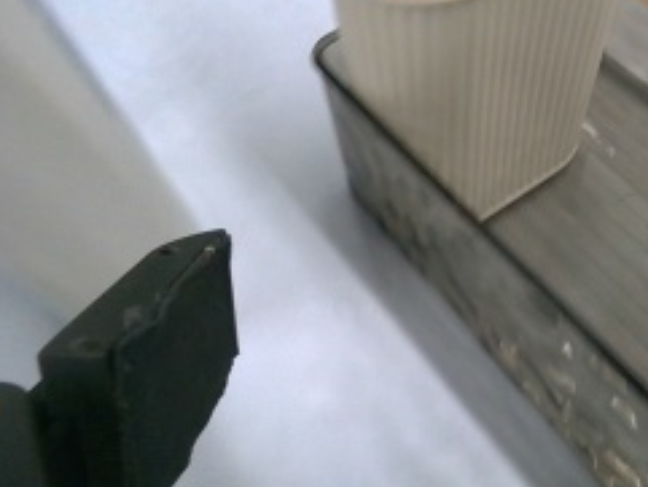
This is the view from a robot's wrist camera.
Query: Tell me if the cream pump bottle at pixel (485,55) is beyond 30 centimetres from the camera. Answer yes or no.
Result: no
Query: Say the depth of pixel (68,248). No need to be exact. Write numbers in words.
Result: eighteen centimetres
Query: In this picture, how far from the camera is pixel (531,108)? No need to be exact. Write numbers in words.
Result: nineteen centimetres
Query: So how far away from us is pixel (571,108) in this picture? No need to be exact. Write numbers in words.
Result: twenty-one centimetres
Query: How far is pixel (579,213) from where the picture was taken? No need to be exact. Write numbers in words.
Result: twenty-three centimetres
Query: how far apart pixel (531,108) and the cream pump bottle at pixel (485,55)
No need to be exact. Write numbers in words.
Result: four centimetres
